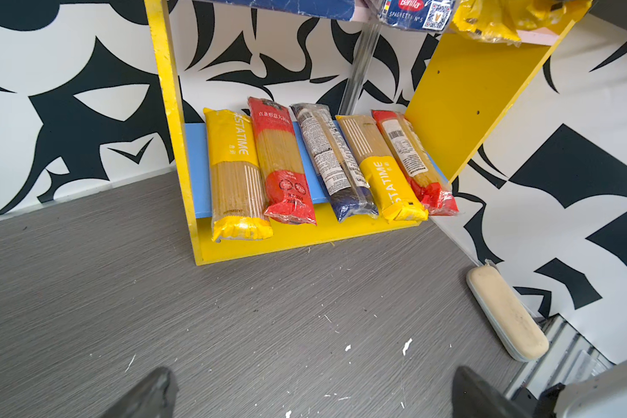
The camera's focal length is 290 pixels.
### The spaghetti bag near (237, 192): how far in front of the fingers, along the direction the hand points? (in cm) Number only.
33.0

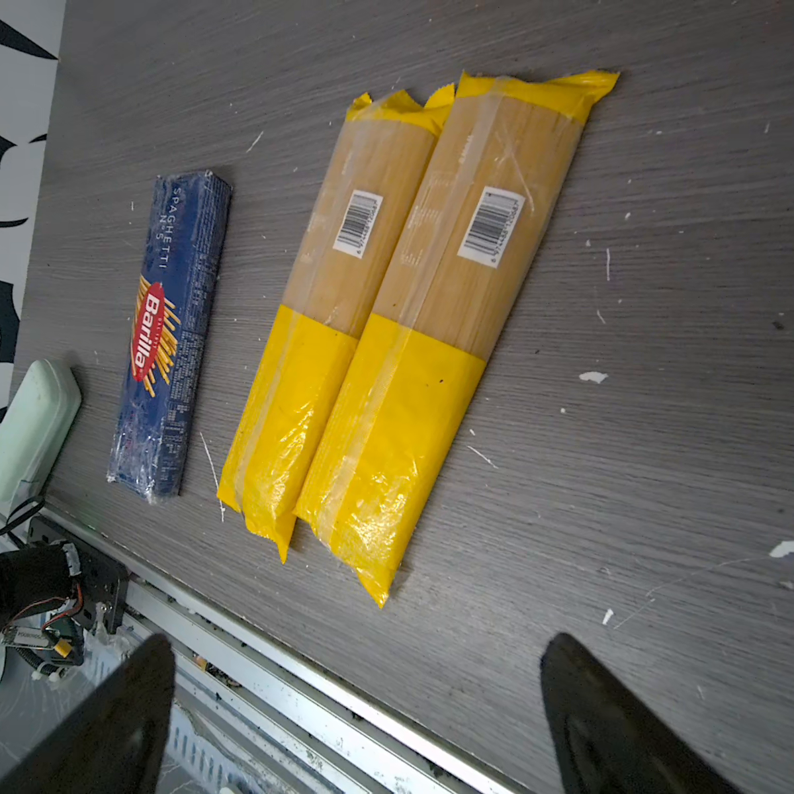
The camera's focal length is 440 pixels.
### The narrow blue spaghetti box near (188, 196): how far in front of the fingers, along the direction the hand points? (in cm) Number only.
36.5

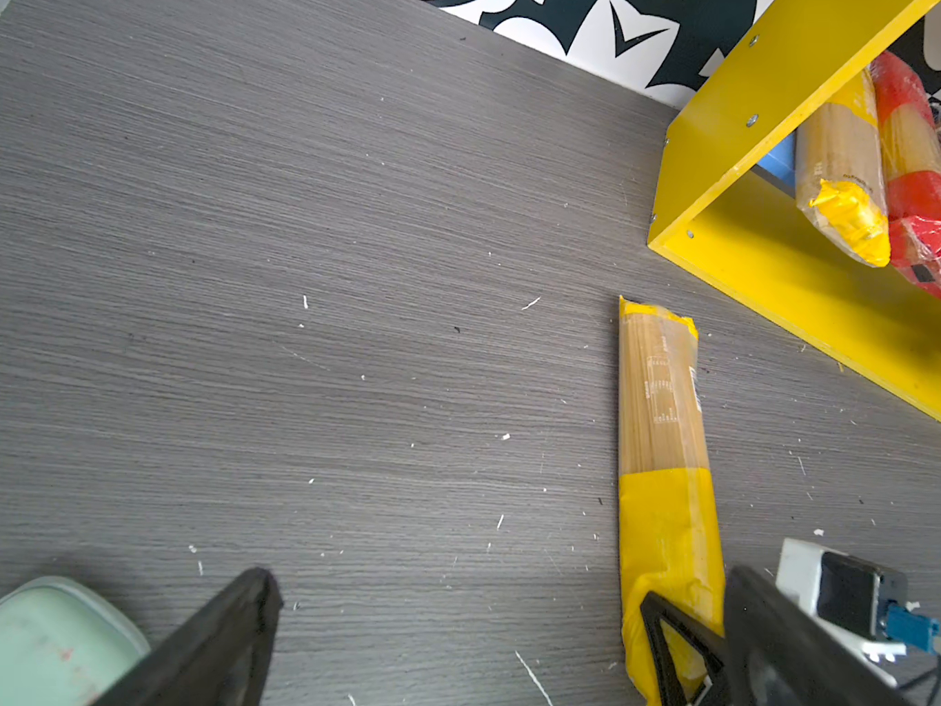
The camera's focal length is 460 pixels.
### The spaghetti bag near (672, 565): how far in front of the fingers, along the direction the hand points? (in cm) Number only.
15.5

